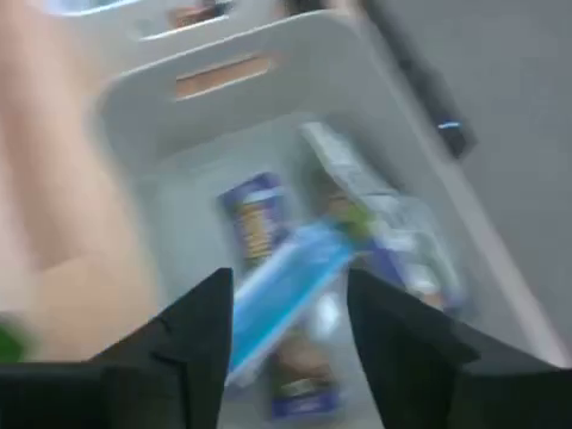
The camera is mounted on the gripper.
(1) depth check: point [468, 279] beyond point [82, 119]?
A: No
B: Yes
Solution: A
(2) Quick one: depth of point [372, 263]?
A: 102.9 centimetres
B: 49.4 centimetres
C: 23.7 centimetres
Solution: C
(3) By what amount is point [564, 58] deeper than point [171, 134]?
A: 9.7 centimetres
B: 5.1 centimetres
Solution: A
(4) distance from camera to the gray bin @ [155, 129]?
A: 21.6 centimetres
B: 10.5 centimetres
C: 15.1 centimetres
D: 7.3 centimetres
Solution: A
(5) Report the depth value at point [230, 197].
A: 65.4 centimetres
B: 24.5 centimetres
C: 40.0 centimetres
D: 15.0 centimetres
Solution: B
